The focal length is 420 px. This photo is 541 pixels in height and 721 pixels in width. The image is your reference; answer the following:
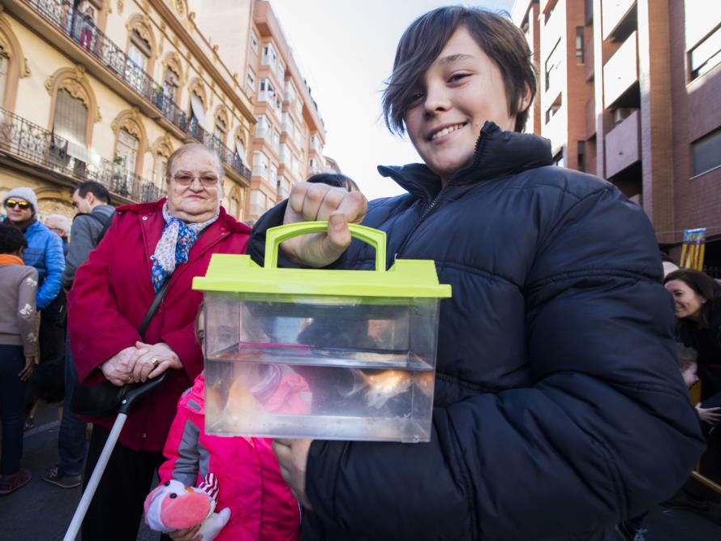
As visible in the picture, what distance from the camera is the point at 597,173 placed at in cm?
1714

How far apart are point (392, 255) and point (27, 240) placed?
4.33m

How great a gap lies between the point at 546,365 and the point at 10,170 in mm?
14442

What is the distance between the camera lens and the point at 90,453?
2.13 m

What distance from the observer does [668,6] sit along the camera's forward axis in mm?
13171

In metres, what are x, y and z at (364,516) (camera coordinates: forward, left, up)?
(0.72, -0.01, -0.42)

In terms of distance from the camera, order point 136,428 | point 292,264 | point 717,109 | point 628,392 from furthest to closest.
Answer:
point 717,109
point 136,428
point 292,264
point 628,392

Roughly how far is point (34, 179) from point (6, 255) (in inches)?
428

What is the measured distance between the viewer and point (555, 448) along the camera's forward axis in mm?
694

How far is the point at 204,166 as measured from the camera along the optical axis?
8.00 feet

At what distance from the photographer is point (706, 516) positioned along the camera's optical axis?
3620mm

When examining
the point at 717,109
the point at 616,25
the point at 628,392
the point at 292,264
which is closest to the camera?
the point at 628,392

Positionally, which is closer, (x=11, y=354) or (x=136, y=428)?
(x=136, y=428)

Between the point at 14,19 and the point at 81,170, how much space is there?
413 cm

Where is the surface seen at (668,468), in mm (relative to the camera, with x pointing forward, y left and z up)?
(698, -501, -322)

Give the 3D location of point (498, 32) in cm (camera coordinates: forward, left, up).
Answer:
(115, -37, 65)

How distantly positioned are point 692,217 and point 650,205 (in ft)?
3.72

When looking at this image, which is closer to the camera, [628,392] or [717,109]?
[628,392]

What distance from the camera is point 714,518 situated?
3578 mm

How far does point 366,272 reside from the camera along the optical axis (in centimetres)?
70

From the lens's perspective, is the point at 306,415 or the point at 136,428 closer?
the point at 306,415

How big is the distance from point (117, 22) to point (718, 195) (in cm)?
1908

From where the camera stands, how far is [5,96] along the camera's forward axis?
427 inches
